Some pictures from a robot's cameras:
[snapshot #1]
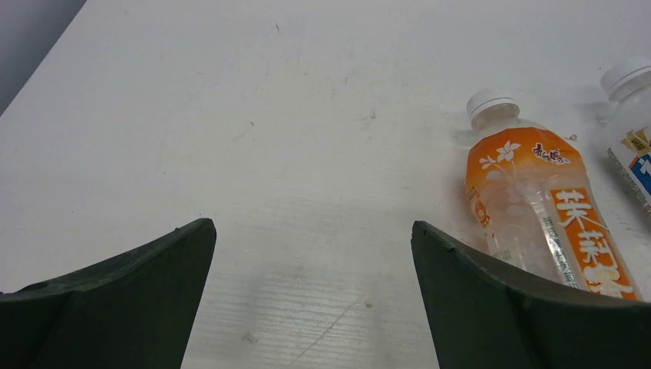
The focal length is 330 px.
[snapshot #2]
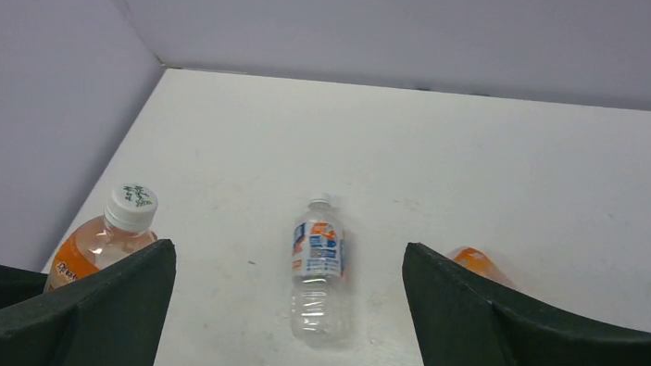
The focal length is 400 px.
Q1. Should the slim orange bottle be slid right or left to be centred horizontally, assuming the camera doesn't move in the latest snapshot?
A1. Right

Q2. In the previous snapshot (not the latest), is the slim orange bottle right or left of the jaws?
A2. Right

